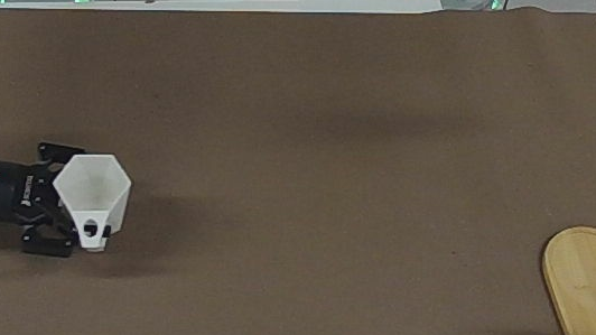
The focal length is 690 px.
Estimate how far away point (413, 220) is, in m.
1.00
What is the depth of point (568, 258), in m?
0.95
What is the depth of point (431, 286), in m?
0.94
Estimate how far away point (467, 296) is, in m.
0.93
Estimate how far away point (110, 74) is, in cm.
115.4
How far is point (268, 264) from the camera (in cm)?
95.5
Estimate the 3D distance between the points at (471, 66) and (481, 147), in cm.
16.8
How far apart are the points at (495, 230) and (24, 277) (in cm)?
66.7
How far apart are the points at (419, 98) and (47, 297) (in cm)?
65.6
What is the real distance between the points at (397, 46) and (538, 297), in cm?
48.5
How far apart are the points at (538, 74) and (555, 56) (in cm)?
5.1
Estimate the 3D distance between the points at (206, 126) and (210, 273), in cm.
25.6
